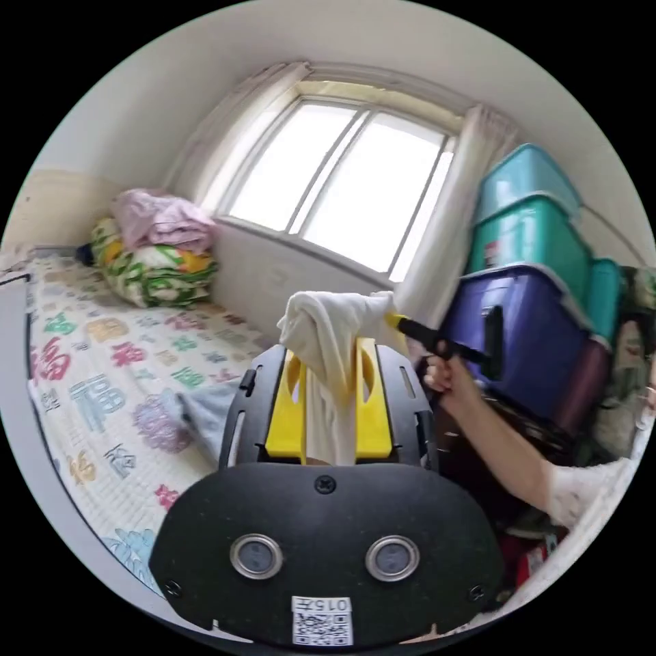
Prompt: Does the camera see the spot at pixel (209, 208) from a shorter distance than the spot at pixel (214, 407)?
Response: no

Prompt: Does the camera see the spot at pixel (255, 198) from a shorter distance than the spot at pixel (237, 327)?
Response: no

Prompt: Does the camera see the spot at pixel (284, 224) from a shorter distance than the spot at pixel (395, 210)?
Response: no

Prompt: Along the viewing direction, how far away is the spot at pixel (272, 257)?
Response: Depth: 102.3 centimetres.

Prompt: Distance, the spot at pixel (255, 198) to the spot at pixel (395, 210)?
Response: That's roughly 106.2 centimetres.

